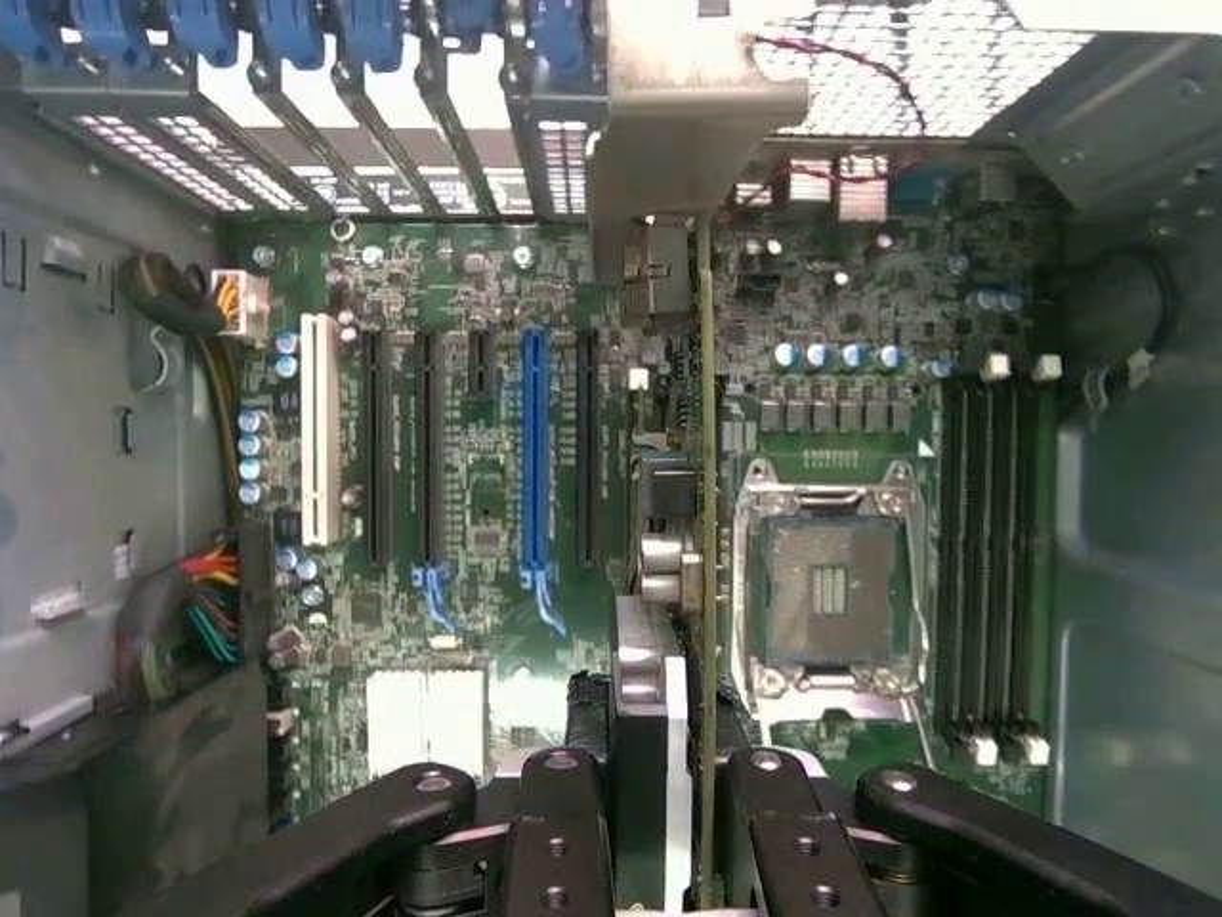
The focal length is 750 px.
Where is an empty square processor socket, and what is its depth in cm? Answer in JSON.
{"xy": [827, 583], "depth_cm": 29.5}
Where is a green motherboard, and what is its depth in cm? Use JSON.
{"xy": [478, 289], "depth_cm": 29.0}
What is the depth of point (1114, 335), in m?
0.264
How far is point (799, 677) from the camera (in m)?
0.293
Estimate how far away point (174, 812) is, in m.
0.215
